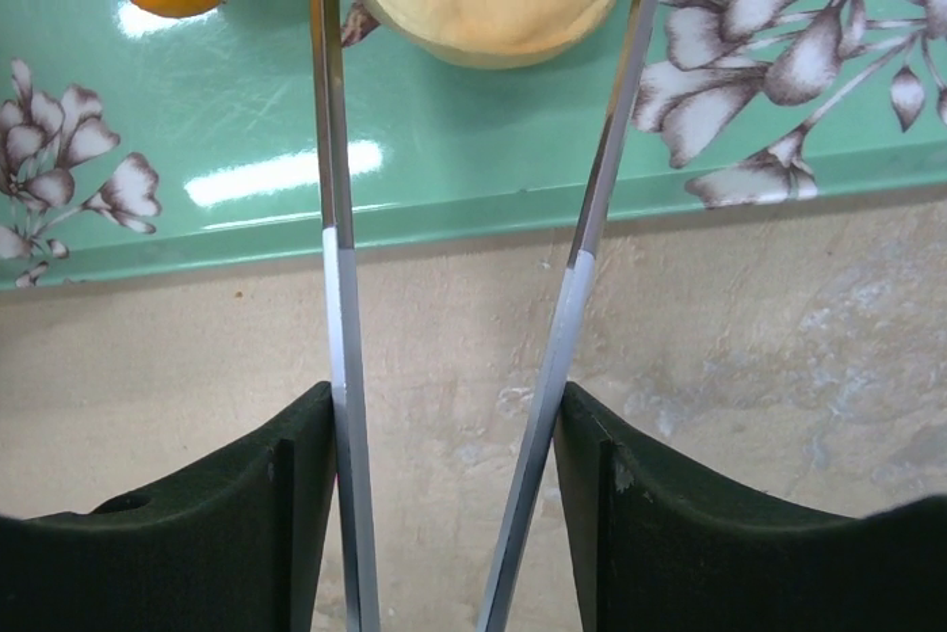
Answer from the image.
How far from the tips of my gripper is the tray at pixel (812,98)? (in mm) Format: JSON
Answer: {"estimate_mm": 147}
